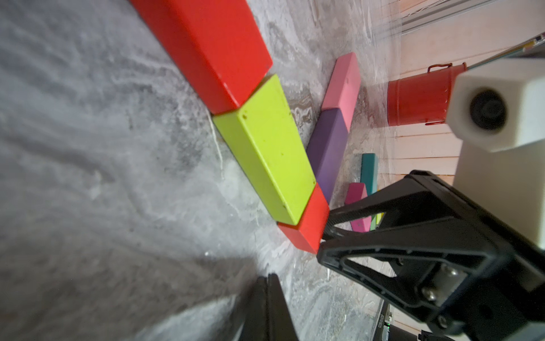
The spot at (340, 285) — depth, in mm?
approximately 197 mm
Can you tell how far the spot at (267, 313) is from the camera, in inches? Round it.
approximately 3 in
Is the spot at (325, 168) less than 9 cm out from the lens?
no
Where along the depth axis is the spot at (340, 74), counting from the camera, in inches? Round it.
approximately 6 in
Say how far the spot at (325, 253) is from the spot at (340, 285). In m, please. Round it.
approximately 0.10 m
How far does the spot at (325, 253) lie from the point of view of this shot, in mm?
approximately 124 mm
